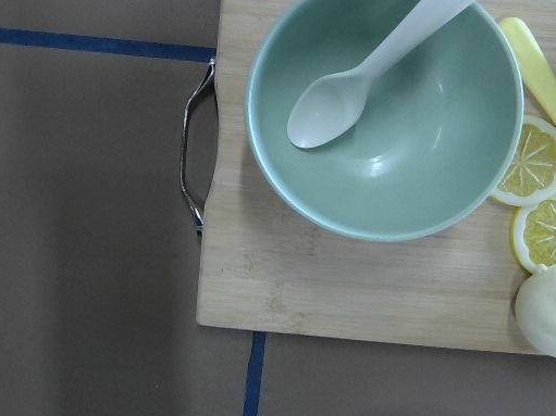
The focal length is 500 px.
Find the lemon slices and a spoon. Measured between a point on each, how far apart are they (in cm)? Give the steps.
Lemon slices: pixel (535, 162), depth ~ 32.1 cm
Spoon: pixel (406, 35), depth ~ 25.4 cm
Difference in the image plane ~ 12.4 cm
Depth difference = 32.1 - 25.4 = 6.7 cm
Distance = sqrt(difference in the image plane**2 + depth difference**2) = sqrt(12.4**2 + 6.7**2) = 14.1 cm
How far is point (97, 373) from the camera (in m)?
0.349
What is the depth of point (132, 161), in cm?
34.2
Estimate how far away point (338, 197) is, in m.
0.286
